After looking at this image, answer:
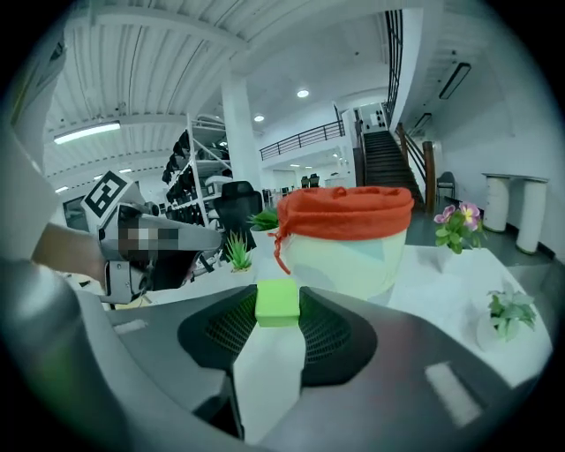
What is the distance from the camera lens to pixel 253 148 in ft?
4.946

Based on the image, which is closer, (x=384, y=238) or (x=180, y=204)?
(x=384, y=238)

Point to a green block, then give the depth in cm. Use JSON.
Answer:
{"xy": [276, 303], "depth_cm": 9.8}

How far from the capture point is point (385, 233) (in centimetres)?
9.8

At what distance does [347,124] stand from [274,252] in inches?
122.77

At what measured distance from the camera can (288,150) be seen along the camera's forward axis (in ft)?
17.877

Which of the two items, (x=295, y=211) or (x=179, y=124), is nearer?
(x=295, y=211)

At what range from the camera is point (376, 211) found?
0.093 m

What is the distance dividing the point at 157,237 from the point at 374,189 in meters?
0.317

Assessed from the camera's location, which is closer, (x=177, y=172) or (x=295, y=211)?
(x=295, y=211)

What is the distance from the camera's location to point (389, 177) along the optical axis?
2.491 meters

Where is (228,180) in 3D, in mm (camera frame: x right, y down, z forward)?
(-636, -506, 1508)

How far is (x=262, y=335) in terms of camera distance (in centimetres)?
17.1

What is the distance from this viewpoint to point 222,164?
1.550 metres

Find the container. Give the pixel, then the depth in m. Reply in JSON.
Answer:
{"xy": [345, 214], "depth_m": 0.100}

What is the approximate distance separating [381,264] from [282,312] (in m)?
0.103

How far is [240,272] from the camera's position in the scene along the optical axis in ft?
0.917

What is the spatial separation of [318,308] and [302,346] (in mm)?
136

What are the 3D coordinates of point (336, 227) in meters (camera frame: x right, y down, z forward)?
(0.046, 0.004, 0.106)
